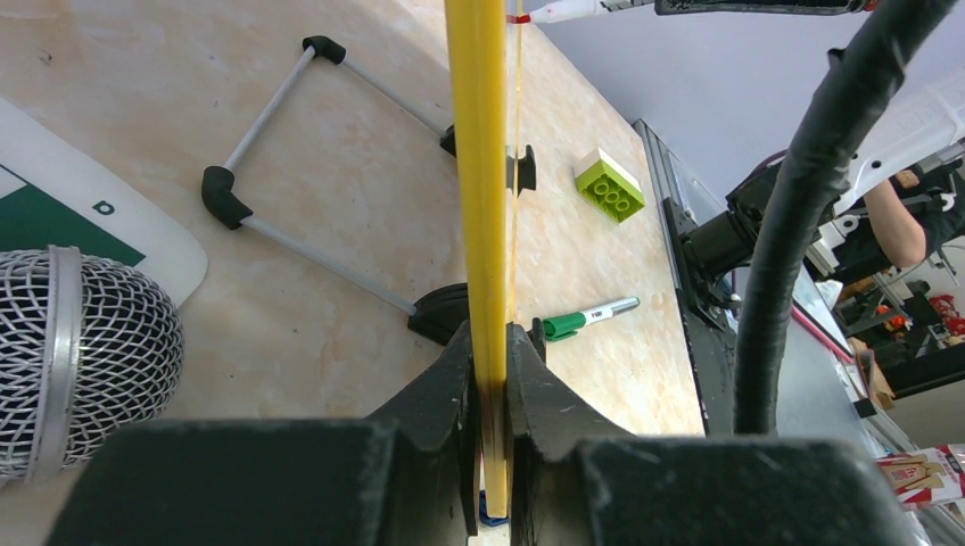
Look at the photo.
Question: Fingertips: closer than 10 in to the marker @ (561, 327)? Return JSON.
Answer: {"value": true}

